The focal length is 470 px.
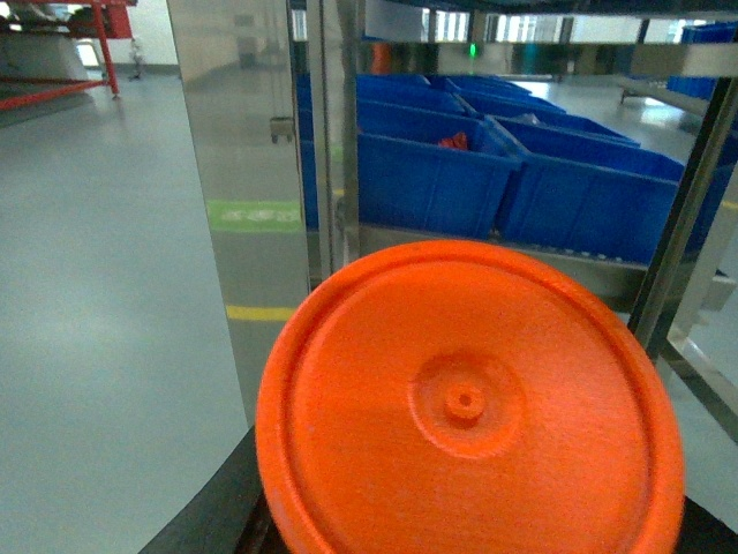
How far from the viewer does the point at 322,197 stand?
737 mm

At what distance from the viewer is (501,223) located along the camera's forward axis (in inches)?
36.06

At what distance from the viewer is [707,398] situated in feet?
2.37

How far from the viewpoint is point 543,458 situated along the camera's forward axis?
65mm

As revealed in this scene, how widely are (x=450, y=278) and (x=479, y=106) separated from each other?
1533 mm

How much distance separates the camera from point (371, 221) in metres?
0.88

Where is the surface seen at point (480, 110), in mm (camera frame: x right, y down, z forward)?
(321, -554, 1456)

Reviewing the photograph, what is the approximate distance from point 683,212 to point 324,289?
891mm

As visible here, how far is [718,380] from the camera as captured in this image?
73.3 centimetres

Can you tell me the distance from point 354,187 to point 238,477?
2.222 feet

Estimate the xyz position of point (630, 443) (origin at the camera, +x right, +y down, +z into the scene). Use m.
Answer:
(0.035, 0.022, 0.064)

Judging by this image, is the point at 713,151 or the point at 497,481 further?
the point at 713,151

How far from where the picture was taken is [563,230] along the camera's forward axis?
90.3 cm

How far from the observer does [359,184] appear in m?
0.84

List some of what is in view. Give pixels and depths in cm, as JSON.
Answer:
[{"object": "capacitor", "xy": [468, 405], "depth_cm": 6.6}]

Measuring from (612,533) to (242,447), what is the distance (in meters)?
0.05

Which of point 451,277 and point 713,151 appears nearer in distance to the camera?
point 451,277

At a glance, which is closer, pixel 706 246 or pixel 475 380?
pixel 475 380
